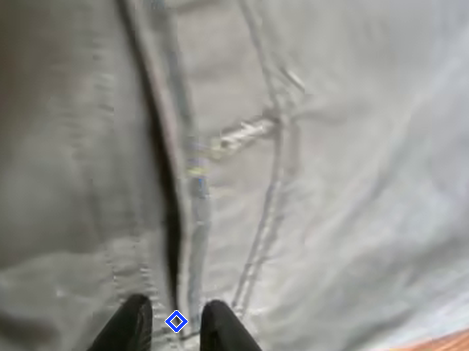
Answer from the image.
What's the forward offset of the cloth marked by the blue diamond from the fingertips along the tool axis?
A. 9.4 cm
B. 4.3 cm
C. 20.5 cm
B. 4.3 cm

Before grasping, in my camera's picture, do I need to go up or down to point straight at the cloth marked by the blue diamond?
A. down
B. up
A. down

